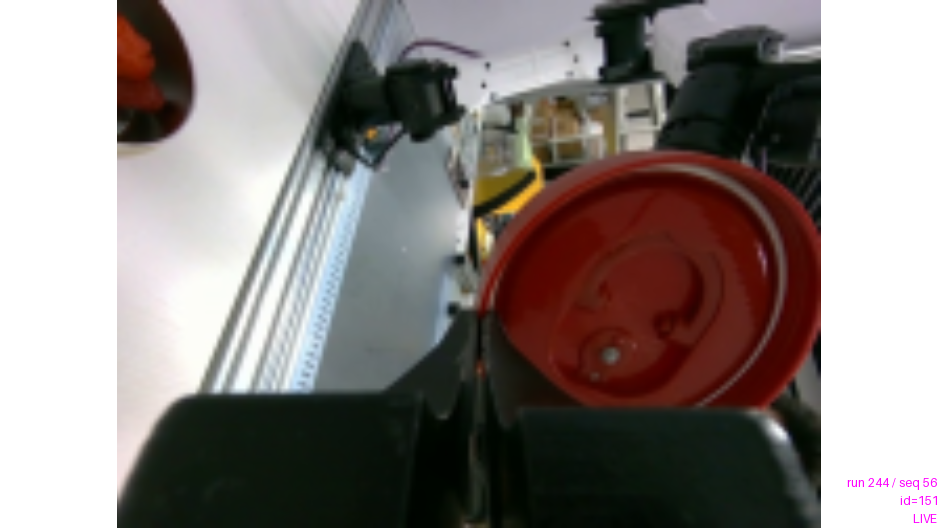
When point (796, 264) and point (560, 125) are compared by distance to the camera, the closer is point (796, 264).
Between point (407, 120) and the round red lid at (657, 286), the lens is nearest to the round red lid at (657, 286).
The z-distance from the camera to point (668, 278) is 14.8 centimeters.
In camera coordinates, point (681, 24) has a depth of 44.0 centimeters.
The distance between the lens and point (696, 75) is 29.6 centimeters.
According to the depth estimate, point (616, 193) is 13.4 centimeters from the camera.
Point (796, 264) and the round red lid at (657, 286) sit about 4.5 centimeters from each other.
